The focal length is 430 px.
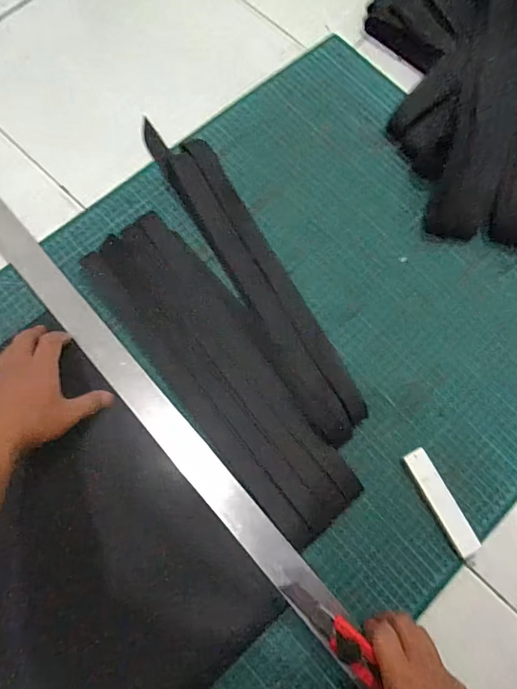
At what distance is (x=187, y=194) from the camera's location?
55.1cm

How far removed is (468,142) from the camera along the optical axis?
0.55 meters

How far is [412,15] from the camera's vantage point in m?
0.60

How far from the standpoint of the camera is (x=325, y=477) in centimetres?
46.9

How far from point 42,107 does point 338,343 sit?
1.689 feet

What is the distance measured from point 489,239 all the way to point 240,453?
0.41 metres

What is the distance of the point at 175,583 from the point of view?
0.46 metres

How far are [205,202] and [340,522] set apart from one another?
0.41m

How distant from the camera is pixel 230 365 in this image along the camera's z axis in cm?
48.7

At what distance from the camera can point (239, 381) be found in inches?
19.02

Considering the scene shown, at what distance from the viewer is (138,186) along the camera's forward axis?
559mm

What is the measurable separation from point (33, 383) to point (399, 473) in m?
0.39

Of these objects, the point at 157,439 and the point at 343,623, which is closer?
the point at 343,623

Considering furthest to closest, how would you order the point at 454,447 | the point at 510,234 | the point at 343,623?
the point at 510,234 > the point at 454,447 > the point at 343,623

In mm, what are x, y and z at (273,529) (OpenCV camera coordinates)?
(16, 194, 451)

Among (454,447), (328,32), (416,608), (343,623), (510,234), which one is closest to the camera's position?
(343,623)

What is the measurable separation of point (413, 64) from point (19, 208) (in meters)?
0.56

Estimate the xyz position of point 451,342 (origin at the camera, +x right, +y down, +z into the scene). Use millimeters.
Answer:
(235, -2, 523)

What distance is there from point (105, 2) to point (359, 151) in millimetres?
449

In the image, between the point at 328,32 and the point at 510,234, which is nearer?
the point at 510,234

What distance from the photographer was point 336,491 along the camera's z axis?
468 mm

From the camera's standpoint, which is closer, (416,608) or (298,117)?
(416,608)

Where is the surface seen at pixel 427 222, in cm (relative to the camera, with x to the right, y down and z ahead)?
(21.8, -15.7, 55.3)
